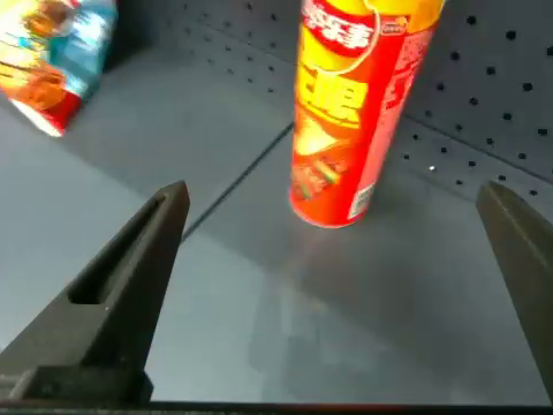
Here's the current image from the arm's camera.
Between the surface at (42, 333) and the surface at (207, 355), how far is it? Answer: about 184 mm
Tell me the distance from the viewpoint to the surface at (42, 333). Answer: about 74 mm
What is the depth value of the surface at (520, 27)? Answer: about 222 mm
Tell me the distance between the surface at (520, 27) and the surface at (177, 51). Answer: about 322 mm
camera to the surface at (207, 355) distance pls Answer: about 244 mm
Would the surface at (407, 76) be farther from the viewpoint than the surface at (204, 287)? Return a boolean. Answer: false
